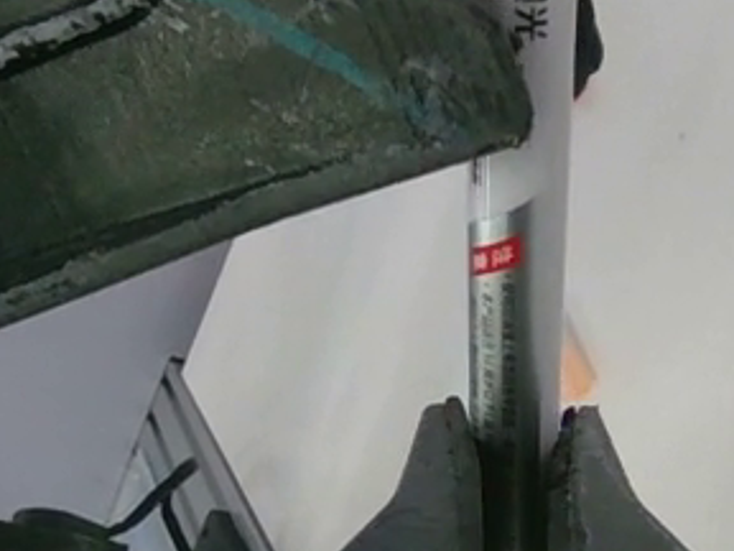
Roughly how far is the spot at pixel (x=115, y=371) from the spot at pixel (x=90, y=531) in the actual scene? Measure in millimetres.
Roughly 316 mm in a straight line.

Roughly how far is the spot at pixel (x=70, y=26) from the spot at pixel (x=358, y=67) in the actual scene? Measure in millimetres.
Roughly 29 mm in a straight line.

Roughly how far is the spot at pixel (x=493, y=470) from the spot at pixel (x=75, y=353) in the actual scene? Measure in millimetres.
Roughly 745 mm in a straight line.

Checking: how far is the spot at pixel (x=230, y=529) from my camera right now? Measure in millimetres.
I'd estimate 622 mm.

depth check: the spot at pixel (x=90, y=531) vs the spot at pixel (x=75, y=353), which is farther
Farther: the spot at pixel (x=75, y=353)

